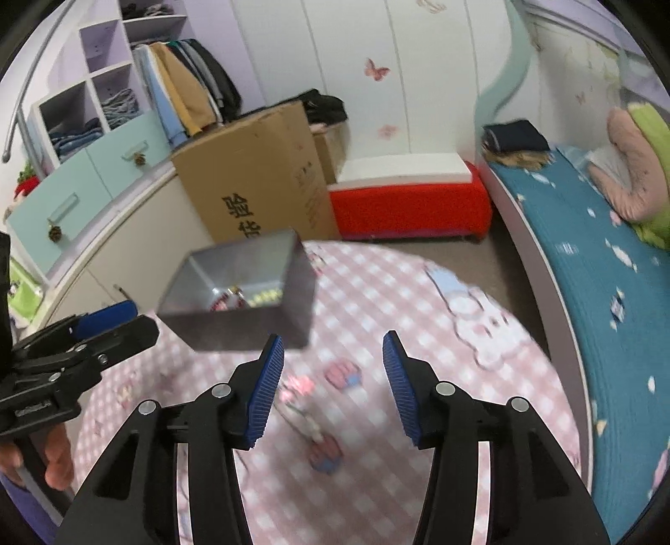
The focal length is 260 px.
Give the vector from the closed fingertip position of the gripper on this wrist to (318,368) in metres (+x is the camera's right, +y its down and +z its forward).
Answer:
(-0.011, 0.040, 0.086)

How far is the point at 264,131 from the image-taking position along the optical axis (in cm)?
65.0

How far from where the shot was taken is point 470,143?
3.757ft

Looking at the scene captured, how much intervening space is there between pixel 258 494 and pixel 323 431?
0.251 ft

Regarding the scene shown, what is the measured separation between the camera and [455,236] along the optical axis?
1301 millimetres

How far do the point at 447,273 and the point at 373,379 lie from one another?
134 mm

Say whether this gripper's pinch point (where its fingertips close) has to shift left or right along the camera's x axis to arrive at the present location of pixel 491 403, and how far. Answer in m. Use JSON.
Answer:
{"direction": "right", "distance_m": 0.052}

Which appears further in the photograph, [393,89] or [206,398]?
[393,89]

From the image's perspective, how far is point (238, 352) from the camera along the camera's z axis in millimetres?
246

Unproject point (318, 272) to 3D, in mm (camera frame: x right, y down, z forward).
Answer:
(-13, -7, 298)

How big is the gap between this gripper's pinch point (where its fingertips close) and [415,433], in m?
0.069

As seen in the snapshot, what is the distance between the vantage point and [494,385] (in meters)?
0.161

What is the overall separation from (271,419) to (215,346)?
98 mm

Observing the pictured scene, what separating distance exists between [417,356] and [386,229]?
44.88 inches

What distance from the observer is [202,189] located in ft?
2.794

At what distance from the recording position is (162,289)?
0.804 metres

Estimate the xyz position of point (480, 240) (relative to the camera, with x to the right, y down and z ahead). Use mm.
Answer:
(815, -208, 1234)

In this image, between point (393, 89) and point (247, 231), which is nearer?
point (247, 231)

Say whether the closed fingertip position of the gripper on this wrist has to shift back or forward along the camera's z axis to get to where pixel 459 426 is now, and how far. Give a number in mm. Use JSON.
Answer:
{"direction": "back", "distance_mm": 72}

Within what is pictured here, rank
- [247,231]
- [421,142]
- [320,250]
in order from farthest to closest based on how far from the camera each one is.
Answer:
[421,142] → [247,231] → [320,250]

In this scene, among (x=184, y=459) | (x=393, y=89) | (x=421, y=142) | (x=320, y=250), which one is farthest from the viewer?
(x=421, y=142)

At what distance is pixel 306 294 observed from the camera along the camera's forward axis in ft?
0.804

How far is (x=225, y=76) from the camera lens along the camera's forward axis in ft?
3.161

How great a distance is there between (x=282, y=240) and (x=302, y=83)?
1.310 metres

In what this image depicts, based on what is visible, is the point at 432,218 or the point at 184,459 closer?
the point at 184,459

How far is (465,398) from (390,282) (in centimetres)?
19.9

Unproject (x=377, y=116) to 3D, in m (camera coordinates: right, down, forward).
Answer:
(0.252, -0.872, 1.178)
